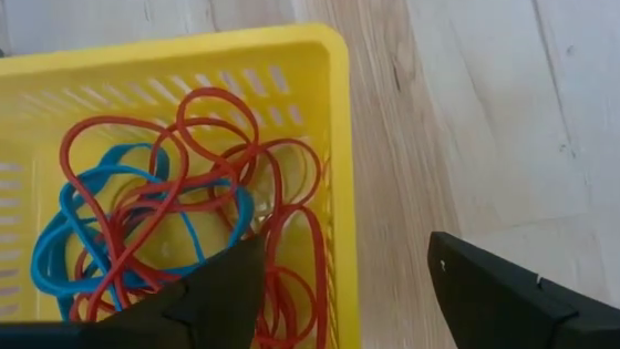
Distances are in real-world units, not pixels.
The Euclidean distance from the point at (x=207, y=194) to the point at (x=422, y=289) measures nine centimetres.
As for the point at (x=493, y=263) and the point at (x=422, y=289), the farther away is the point at (x=422, y=289).
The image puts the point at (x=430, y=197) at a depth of thirteen centimetres.
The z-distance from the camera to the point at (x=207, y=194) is fourteen centimetres.
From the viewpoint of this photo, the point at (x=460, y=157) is thirteen centimetres away.
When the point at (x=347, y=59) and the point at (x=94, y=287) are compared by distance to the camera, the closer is the point at (x=347, y=59).
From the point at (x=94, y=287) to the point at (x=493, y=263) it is thirteen centimetres.
